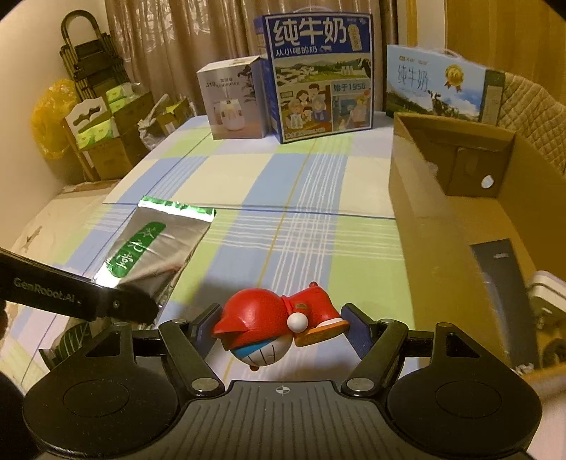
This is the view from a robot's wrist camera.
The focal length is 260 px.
Please determine how far apart the open cardboard box at (446, 212) and the white appliance box at (235, 103) are.
=> 0.505m.
How far into the scene is point (222, 54), counting from the camera?
=> 1.296m.
Let me know the depth of the white appliance box at (235, 103).
=> 0.514m.
Along the viewing direction, how far away is point (182, 37)?
=> 1.211m.
Based on this photo, what's the distance between the red cartoon figurine at (269, 326) and point (440, 379)?
=> 0.078m.
How far off is the open cardboard box at (446, 212) from whoever took this picture?
=> 0.156m.
Which one is more in the foreground, the red cartoon figurine at (269, 326) or point (161, 77)?
=> The red cartoon figurine at (269, 326).
